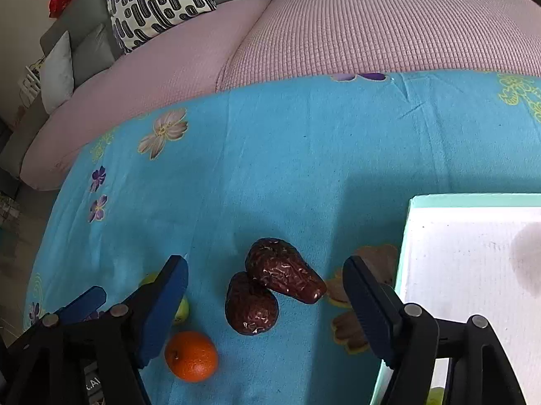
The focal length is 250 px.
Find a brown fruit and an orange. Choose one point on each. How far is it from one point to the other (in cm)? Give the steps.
Brown fruit: pixel (275, 262), depth ≈ 15.0 cm
Orange: pixel (192, 357), depth ≈ 13.6 cm
Difference in the image plane ≈ 8.5 cm
Depth difference = 15.0 - 13.6 = 1.4 cm
Distance = sqrt(difference in the image plane^2 + depth difference^2) = sqrt(8.5^2 + 1.4^2) = 8.6 cm
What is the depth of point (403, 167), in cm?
16.8
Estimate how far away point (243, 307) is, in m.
0.143
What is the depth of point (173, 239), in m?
0.223
